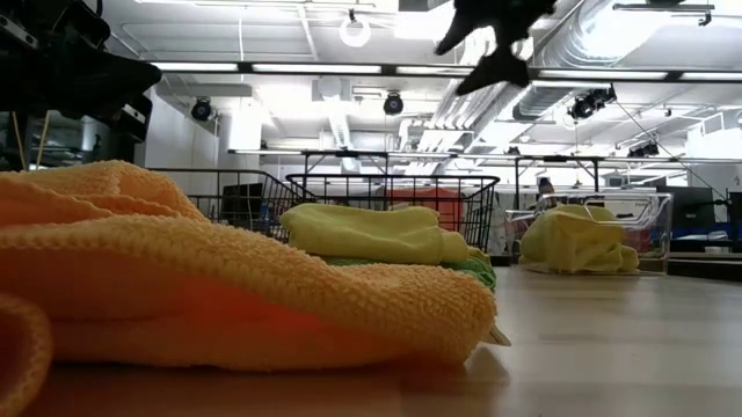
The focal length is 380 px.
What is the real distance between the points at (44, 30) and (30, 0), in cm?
9.7
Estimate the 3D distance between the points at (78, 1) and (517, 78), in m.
0.479
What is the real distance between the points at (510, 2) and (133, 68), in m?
0.394
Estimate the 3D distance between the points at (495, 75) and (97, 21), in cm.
44.2
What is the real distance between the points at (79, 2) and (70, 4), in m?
0.008
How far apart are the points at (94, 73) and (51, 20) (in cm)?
7.0
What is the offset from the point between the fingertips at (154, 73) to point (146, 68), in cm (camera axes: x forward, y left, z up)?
-0.4, 0.5, 0.3
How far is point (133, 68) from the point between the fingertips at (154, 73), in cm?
1.7
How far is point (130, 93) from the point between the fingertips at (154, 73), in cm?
3.1
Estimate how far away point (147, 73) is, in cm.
34.2
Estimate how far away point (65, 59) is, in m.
0.326
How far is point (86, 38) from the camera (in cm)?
38.1
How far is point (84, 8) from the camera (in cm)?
37.1
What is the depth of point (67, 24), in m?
0.361
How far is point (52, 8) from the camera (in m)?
0.350
